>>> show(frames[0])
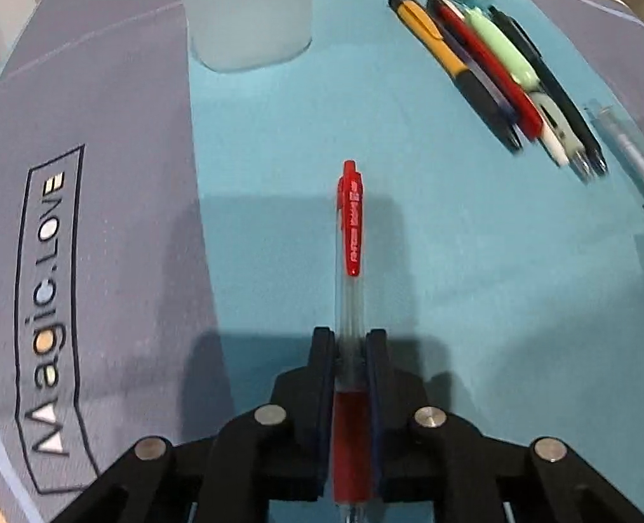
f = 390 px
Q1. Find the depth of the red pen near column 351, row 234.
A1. From the viewpoint of this photo, the red pen near column 351, row 234 is 14.2 cm away.

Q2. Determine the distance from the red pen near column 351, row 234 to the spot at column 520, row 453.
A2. The 3D distance between the red pen near column 351, row 234 and the spot at column 520, row 453 comes to 9.6 cm.

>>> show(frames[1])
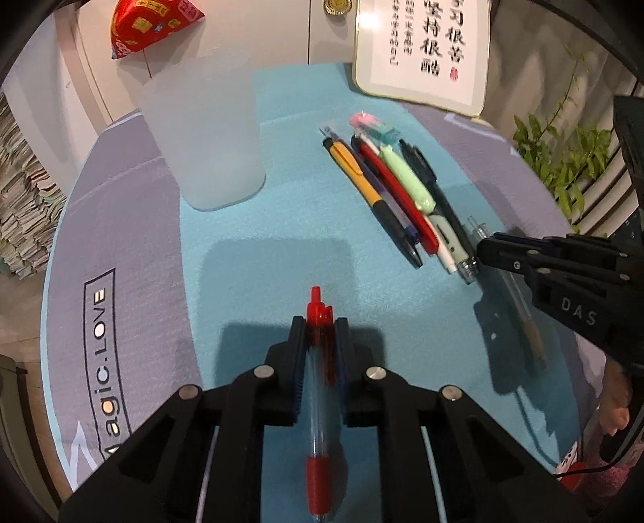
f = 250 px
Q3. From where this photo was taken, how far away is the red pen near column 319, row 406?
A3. The depth of the red pen near column 319, row 406 is 10.9 cm.

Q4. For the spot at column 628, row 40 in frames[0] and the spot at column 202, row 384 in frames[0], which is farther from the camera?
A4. Given the spot at column 628, row 40 in frames[0] and the spot at column 202, row 384 in frames[0], the farther one from the lens is the spot at column 628, row 40 in frames[0].

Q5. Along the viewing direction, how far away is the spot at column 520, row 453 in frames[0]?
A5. The depth of the spot at column 520, row 453 in frames[0] is 6.6 cm.

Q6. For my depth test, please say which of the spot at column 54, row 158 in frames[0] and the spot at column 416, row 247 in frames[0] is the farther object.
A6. Depth comparison of the spot at column 54, row 158 in frames[0] and the spot at column 416, row 247 in frames[0]: the farther is the spot at column 54, row 158 in frames[0].

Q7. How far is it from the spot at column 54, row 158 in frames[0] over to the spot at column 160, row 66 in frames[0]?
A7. Taking depth into account, the spot at column 54, row 158 in frames[0] and the spot at column 160, row 66 in frames[0] are 7.9 cm apart.

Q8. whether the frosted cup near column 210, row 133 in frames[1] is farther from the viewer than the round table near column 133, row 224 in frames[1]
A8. No.

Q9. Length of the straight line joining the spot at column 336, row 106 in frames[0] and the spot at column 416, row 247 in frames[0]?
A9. The segment joining the spot at column 336, row 106 in frames[0] and the spot at column 416, row 247 in frames[0] has a length of 7.8 cm.

